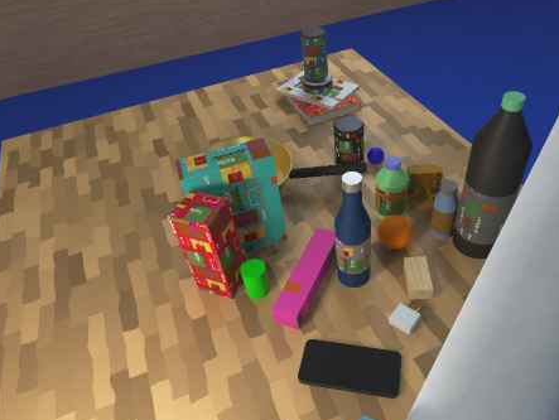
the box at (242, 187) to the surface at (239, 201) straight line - 31 millimetres
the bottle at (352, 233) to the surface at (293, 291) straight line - 151 millimetres
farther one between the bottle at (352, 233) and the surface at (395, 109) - the surface at (395, 109)
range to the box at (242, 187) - 780 millimetres
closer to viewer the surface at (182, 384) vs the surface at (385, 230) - the surface at (182, 384)
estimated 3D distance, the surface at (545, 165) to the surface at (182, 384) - 626 millimetres
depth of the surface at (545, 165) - 245 millimetres
